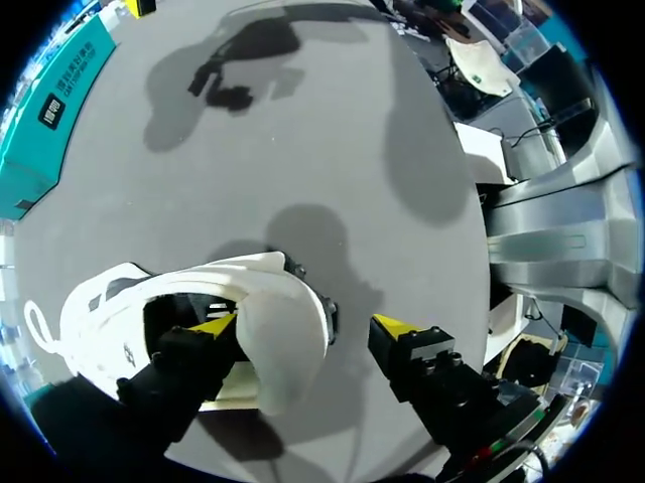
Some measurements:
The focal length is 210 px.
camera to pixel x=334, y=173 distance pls 7.6 inches
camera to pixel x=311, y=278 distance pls 7.1 inches
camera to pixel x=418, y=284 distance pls 7.8 inches
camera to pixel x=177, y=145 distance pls 6.7 inches
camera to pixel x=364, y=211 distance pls 7.6 inches
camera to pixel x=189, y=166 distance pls 6.7 inches
